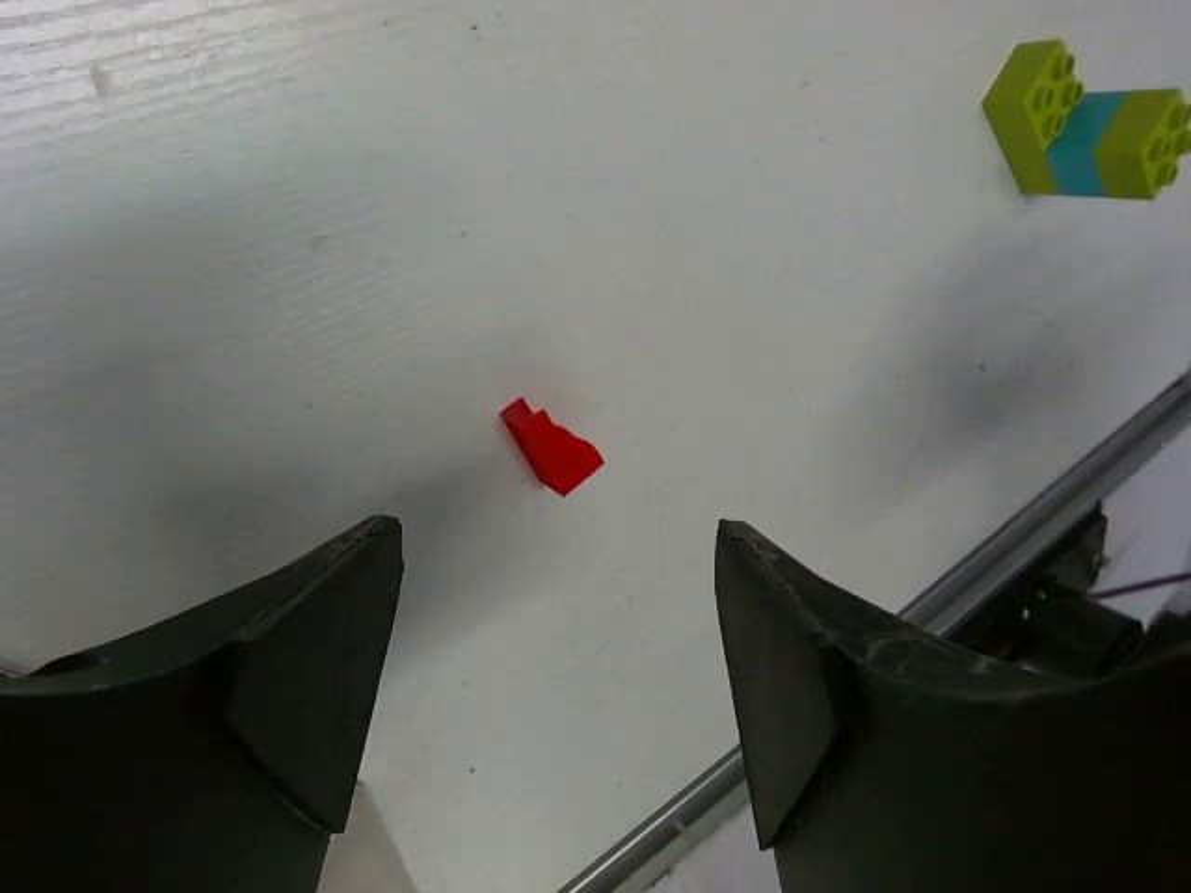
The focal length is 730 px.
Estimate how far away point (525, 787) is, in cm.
30.3
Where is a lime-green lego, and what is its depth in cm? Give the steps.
Position in the image: (1147, 138)
Opposite edges: (1142, 90), (1142, 198)
Apparent size = 198 − 90 = 108 px
True size ≈ 4.4 cm
Depth = focal length × true size ÷ apparent size = 730 × 4.4 ÷ 108 = 29.7 cm
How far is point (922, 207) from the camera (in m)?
0.321
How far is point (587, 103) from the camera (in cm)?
21.9
